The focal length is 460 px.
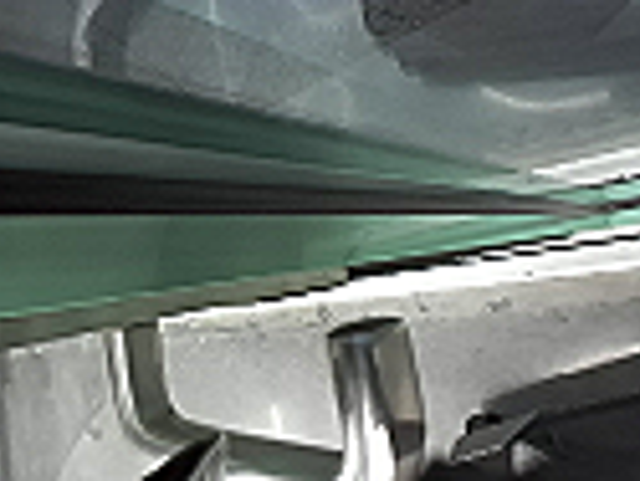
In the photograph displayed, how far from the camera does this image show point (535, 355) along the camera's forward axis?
1038mm

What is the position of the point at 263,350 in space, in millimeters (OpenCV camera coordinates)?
(-193, 377, 1576)

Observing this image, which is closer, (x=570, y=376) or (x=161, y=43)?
(x=161, y=43)

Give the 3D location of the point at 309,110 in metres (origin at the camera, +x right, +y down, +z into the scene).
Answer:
(-0.005, -0.060, 0.211)

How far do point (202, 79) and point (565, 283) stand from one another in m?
1.007

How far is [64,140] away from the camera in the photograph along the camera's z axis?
13.4 centimetres

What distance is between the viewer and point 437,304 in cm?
118.2

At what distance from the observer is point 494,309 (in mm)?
1092

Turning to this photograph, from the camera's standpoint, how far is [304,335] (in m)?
1.459

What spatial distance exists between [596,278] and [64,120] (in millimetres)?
1047

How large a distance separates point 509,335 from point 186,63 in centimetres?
106.3

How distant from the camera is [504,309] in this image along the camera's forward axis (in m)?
1.077

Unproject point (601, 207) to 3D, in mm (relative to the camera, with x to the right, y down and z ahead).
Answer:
(403, -48, 675)

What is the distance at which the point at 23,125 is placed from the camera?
0.402ft

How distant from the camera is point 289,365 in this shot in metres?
1.504

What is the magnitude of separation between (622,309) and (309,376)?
2.843 ft

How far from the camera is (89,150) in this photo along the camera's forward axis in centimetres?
14.2

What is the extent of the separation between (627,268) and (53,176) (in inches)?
41.03

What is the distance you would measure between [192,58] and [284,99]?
0.045 metres
